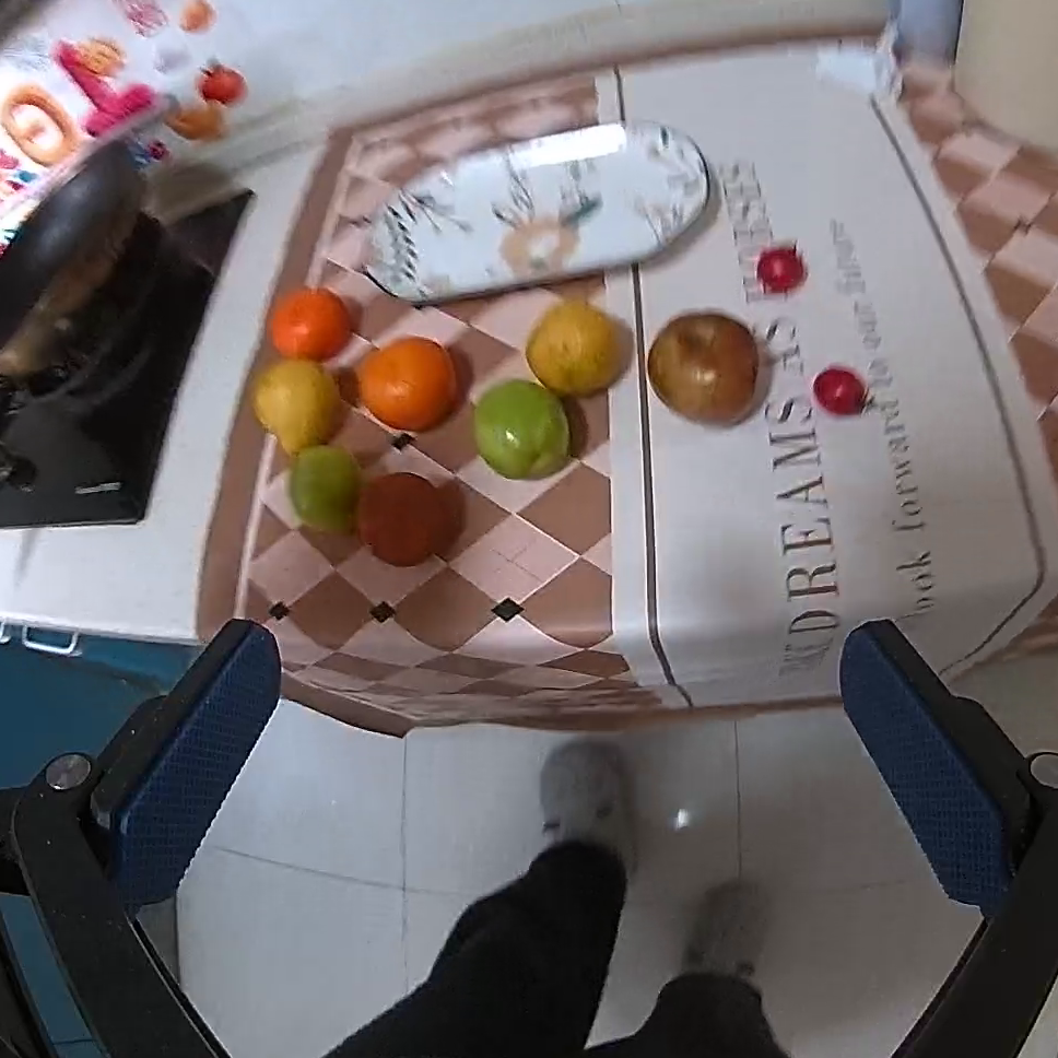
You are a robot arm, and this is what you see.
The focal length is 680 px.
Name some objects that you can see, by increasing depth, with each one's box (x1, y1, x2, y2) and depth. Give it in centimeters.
1. brown round fruit: [647, 311, 761, 425], 35.0 cm
2. small red fruit: [813, 366, 869, 415], 35.8 cm
3. brown round fruit: [356, 472, 454, 567], 36.5 cm
4. green apple: [473, 379, 571, 479], 37.0 cm
5. green apple: [289, 445, 361, 532], 39.1 cm
6. yellow lemon: [526, 301, 624, 397], 39.3 cm
7. small red fruit: [755, 244, 807, 295], 41.0 cm
8. orange fruit: [357, 337, 458, 432], 41.2 cm
9. yellow lemon: [254, 360, 343, 455], 43.0 cm
10. orange fruit: [269, 287, 352, 361], 47.3 cm
11. white rectangular plate: [364, 122, 709, 304], 49.1 cm
12. small red fruit: [198, 61, 246, 107], 62.5 cm

